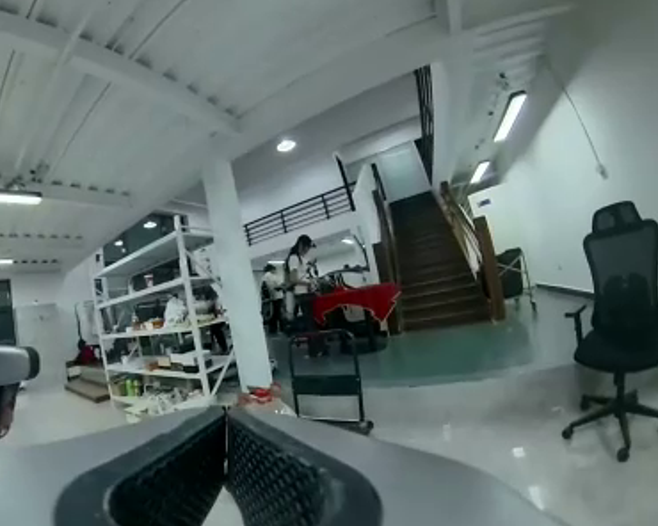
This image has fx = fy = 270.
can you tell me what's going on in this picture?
it's a wide view of a big white indoor space with a staircase, cluttered shelves, an office chair, a cart, and a couple of people standing in the back, with dark gripper fingers at the bottom.
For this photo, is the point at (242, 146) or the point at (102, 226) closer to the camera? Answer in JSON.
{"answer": "point at (242, 146)"}
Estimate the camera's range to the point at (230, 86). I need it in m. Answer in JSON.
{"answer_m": 1.94}
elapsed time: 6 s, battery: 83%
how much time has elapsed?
6 seconds
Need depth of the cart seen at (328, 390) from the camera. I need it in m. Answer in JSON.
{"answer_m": 1.80}
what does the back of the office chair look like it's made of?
mesh fabric
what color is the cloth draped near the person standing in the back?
red
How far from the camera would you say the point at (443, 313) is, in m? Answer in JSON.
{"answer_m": 3.96}
